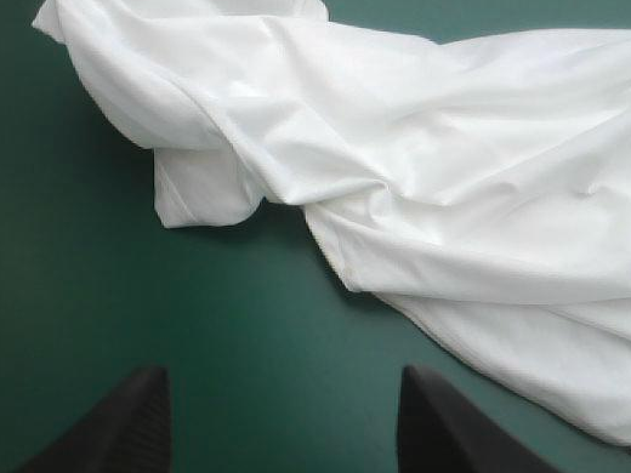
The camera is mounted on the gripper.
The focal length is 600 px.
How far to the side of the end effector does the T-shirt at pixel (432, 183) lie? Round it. right 3 inches
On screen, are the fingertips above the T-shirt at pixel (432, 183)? no
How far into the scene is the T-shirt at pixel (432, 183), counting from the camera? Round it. roughly 13 inches
